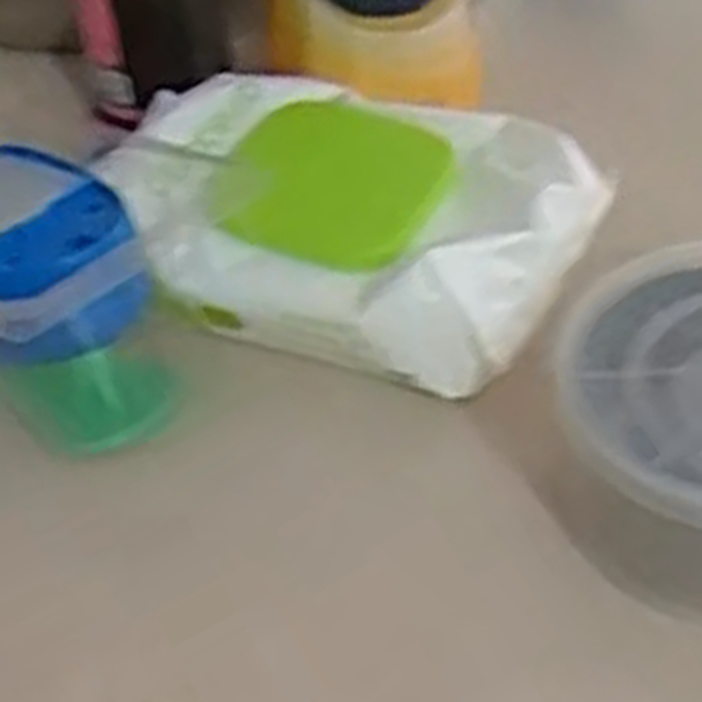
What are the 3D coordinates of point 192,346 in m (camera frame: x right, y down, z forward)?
(-0.058, -0.001, 0.536)

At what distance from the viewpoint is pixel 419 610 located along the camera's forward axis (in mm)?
442

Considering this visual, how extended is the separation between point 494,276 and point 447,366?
1.33 inches

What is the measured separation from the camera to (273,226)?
20.73 inches

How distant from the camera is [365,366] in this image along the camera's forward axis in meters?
0.498

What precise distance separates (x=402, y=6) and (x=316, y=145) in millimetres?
70

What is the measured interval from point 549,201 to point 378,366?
0.086 metres

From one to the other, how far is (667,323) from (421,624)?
0.121 m

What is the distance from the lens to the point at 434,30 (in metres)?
0.594

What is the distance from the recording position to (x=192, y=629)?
44.1 centimetres

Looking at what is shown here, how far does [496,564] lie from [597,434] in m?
0.057

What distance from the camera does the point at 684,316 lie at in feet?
1.495

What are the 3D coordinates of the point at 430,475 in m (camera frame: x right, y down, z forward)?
(0.027, 0.042, 0.481)

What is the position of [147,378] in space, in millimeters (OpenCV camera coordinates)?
(-74, 10, 533)

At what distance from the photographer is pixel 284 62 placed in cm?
61.0

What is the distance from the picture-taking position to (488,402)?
0.502m

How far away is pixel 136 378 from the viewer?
0.533m

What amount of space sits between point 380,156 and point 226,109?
7.1 cm
